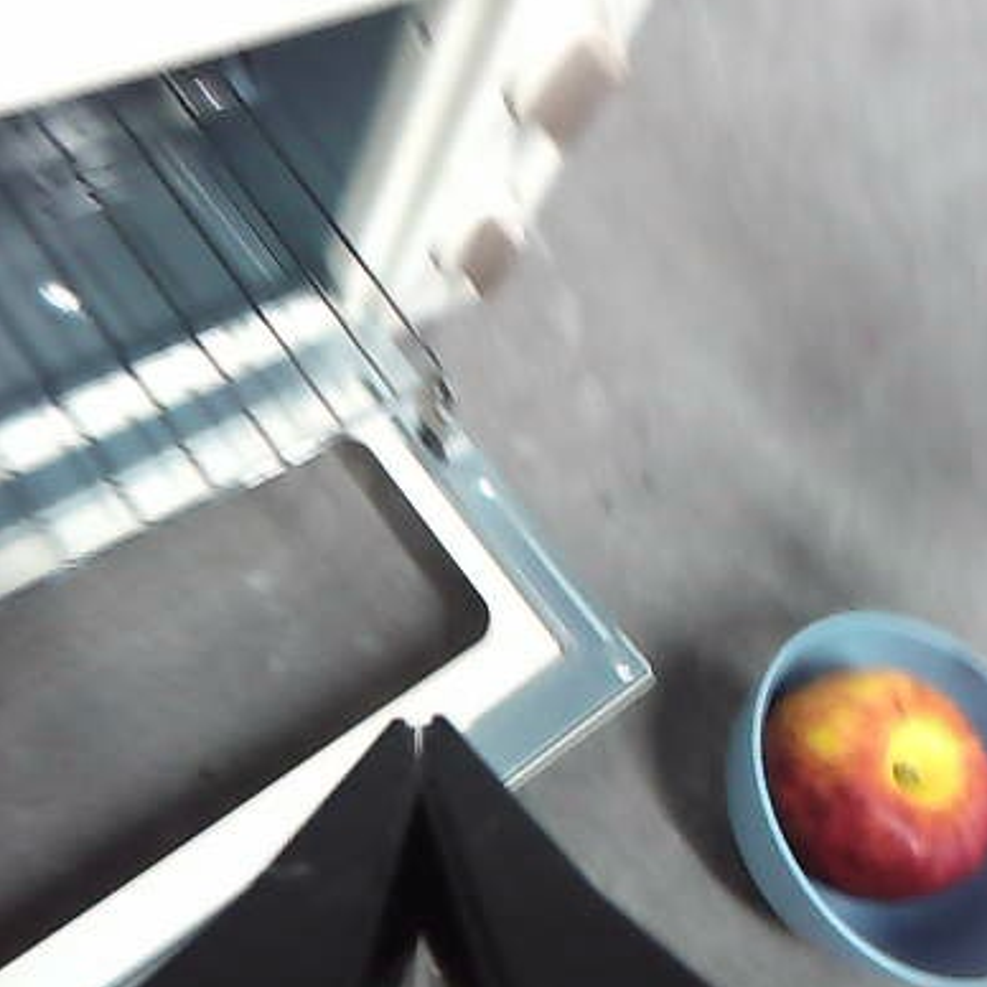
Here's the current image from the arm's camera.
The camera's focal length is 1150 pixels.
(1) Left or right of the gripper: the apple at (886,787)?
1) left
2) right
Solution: 2
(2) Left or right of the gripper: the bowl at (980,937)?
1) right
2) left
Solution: 1
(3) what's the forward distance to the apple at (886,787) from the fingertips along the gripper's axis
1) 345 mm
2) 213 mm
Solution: 2
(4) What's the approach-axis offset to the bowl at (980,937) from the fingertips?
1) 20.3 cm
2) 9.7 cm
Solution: 1
